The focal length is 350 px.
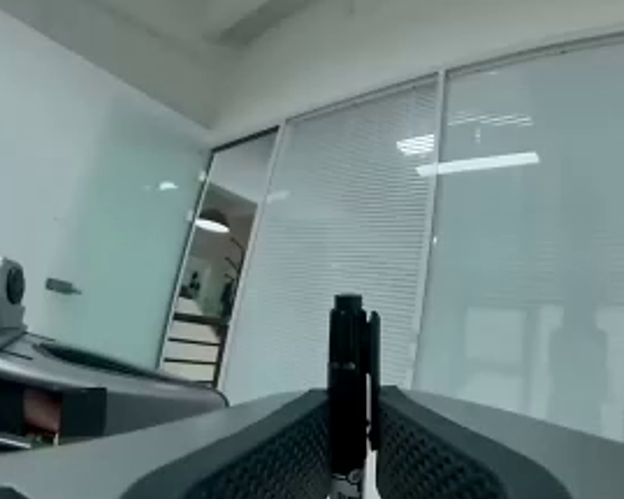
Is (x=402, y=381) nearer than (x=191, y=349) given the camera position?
Yes

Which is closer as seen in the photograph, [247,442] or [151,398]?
[247,442]

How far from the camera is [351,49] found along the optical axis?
72.76 inches

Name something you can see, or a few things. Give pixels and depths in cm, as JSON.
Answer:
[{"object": "black marker", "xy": [351, 479], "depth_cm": 10.1}]

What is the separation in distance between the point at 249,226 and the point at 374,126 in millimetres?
1152

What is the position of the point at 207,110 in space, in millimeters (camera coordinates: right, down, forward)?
(-876, -1117, 2731)

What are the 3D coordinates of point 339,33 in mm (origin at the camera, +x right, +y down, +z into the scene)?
(143, -1354, 1967)

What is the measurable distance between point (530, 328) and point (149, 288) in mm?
2351

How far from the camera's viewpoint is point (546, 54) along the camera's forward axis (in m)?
1.07

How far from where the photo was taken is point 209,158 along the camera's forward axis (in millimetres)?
2706

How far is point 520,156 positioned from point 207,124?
240.6 cm

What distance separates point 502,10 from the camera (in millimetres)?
1219

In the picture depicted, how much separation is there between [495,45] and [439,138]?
49.4 centimetres

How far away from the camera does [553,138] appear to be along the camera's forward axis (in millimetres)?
1004

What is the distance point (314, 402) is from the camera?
10.0cm

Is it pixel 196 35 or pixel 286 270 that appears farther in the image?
pixel 196 35

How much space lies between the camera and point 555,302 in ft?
2.99

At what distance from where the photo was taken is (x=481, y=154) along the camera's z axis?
118.8 cm
